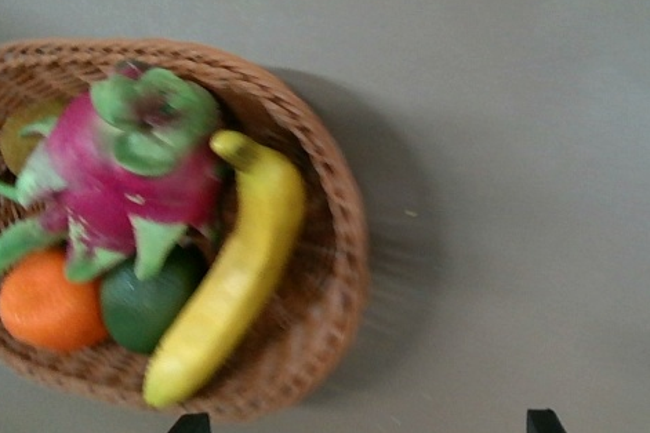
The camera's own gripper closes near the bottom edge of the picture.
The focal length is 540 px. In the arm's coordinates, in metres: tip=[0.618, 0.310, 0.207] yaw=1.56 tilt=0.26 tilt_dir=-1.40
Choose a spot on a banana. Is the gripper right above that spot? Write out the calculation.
Banana: at (231, 282)
Spot straight below the gripper: (461, 266)
Gap right in the picture ≈ -0.134 m
Gap up in the picture ≈ 0.000 m
Picture right, in the arm's axes = (cos(yaw), sin(yaw)) = (cos(1.56), sin(1.56)) = (0.011, 1.000)
Picture up, in the arm's axes = (-sin(yaw), cos(yaw)) = (-1.000, 0.011)
Move = gap right * picture right + gap up * picture up = -0.134 * (0.011, 1.000) + 0.000 * (-1.000, 0.011) = (-0.001, -0.134) m
Target = tip + move = (0.618, 0.310) + (-0.001, -0.134) = (0.617, 0.176) m
Length of the move = sqrt((-0.001)^2 + (-0.134)^2) = 0.134 m
Lined up (within 0.02 m)? 0.134 >= 0.02, so no
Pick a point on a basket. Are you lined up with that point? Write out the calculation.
Basket: at (336, 295)
Spot straight below the gripper: (461, 266)
Gap right in the picture ≈ -0.065 m
Gap up in the picture ≈ -0.005 m
Picture right, in the arm's axes = (cos(yaw), sin(yaw)) = (cos(1.56), sin(1.56)) = (0.011, 1.000)
Picture up, in the arm's axes = (-sin(yaw), cos(yaw)) = (-1.000, 0.011)
Move = gap right * picture right + gap up * picture up = -0.065 * (0.011, 1.000) + (-0.005) * (-1.000, 0.011) = (0.004, -0.065) m
Target = tip + move = (0.618, 0.310) + (0.004, -0.065) = (0.622, 0.245) m
Length of the move = sqrt(0.004^2 + (-0.065)^2) = 0.065 m
Lined up (within 0.02 m)? 0.065 >= 0.02, so no
